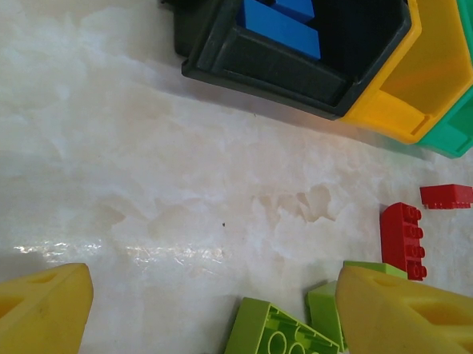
Panning which way, right or left, would be sensible if you want the red lego at 401,232 centred in the shot?
Answer: right
Using a depth slice that isolates whichever of the red lego at 401,232 and the green lego at 263,331 is nearer, would the slice exclude the green lego at 263,331?
Answer: no
With view-space z negative in front of the camera, would the green lego at 263,331 or the red lego at 401,232 have a z of greater magnitude? Answer the green lego at 263,331 or the red lego at 401,232.
Answer: the red lego
Which word wrongly describes where the green lego at 263,331 is relative to the red lego at 401,232, left or right?
Answer: right
